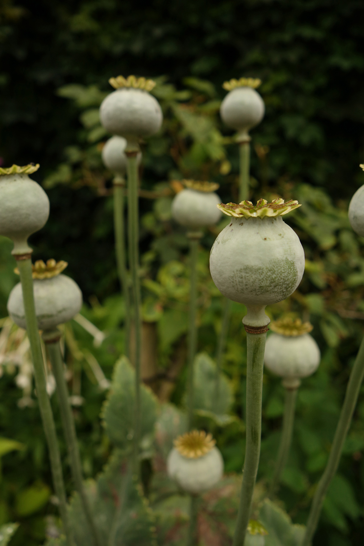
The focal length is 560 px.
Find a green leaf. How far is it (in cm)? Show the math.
Pixel: (125, 406)
Endpoints: (125, 356), (128, 446)
Apparent span = sqrt((128 - 125)^2 + (446 - 356)^2) = 90 px
Real span: about 7.8 cm
Distance = focal length * real span / apparent span = 560 * 7.8 / 90 = 48.5 cm
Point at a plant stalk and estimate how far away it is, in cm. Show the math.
Pixel: (136, 281)
Endpoints: (133, 144), (139, 475)
Apparent span = sqrt((139 - 133)^2 + (475 - 144)^2) = 331 px
Real span: about 21.6 cm
Distance = focal length * real span / apparent span = 560 * 21.6 / 331 = 36.5 cm
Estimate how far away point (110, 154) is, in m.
0.437
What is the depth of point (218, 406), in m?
0.539
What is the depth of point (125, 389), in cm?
49.6
